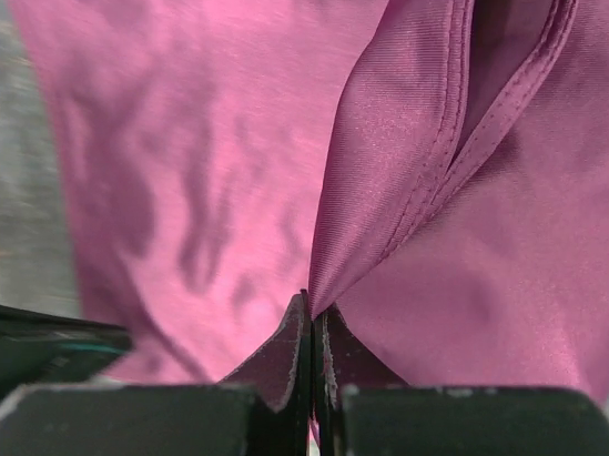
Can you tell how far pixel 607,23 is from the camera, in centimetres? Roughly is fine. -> Depth: 15 cm.
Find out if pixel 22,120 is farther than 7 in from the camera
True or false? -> true
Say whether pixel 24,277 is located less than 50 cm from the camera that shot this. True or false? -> true
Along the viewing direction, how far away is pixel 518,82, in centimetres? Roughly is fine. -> Depth: 14 cm.
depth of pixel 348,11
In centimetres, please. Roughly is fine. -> I'd say 18 cm.
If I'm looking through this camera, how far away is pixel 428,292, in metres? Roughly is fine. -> 0.20 m from the camera.
